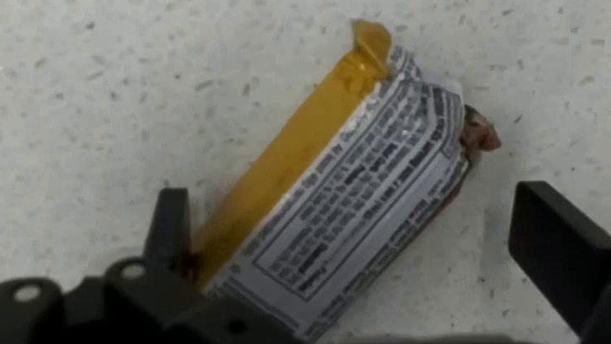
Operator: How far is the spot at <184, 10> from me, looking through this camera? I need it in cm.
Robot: Its depth is about 14.7 cm.
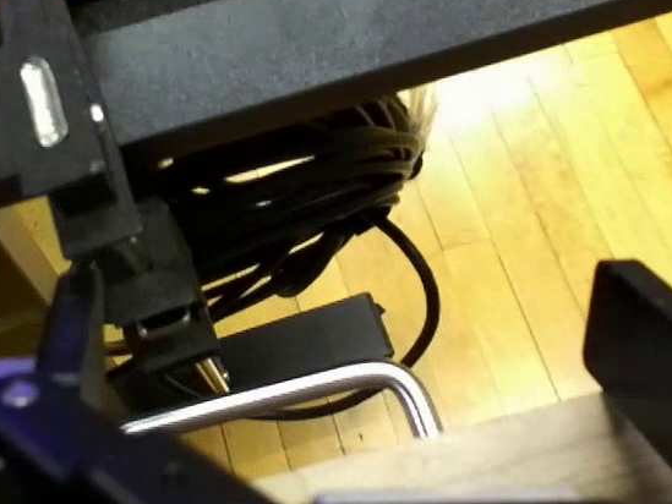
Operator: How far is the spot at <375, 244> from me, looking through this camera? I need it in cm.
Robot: Its depth is about 104.7 cm.
